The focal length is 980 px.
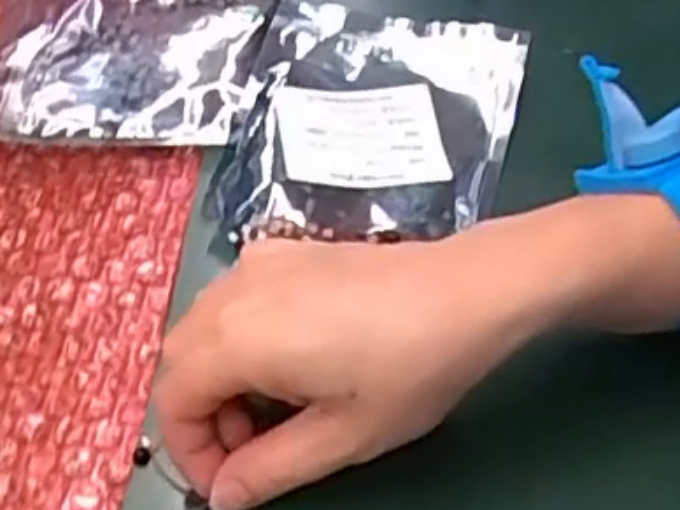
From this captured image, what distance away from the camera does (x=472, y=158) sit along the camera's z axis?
356 millimetres

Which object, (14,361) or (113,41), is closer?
(14,361)

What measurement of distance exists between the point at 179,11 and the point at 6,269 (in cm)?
13.7

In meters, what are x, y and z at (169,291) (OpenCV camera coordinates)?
(-0.056, 0.012, 0.321)

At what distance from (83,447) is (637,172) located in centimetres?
17.5

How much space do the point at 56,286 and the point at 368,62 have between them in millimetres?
146

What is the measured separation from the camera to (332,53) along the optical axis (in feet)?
1.25

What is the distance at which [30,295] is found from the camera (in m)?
0.32

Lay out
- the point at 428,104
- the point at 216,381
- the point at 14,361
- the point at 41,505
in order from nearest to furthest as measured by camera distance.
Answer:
the point at 216,381 < the point at 41,505 < the point at 14,361 < the point at 428,104

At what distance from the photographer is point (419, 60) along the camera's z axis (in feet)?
1.24

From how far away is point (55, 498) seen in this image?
0.28m

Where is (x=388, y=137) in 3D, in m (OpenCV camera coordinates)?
(0.018, -0.043, 0.362)

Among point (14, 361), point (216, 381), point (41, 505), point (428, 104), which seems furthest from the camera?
point (428, 104)

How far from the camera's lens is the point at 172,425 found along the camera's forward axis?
0.852 ft

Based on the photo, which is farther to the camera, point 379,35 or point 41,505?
point 379,35

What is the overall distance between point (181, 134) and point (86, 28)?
0.225 ft

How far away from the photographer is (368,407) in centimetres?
24.2

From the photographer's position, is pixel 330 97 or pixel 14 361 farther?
pixel 330 97

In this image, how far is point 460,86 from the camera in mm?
373

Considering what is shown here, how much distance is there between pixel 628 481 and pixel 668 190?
8.5cm

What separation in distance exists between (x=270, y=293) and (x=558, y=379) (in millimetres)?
102

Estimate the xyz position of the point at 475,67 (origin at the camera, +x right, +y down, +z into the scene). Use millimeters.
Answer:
(51, -71, 374)

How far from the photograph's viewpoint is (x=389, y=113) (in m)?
0.37
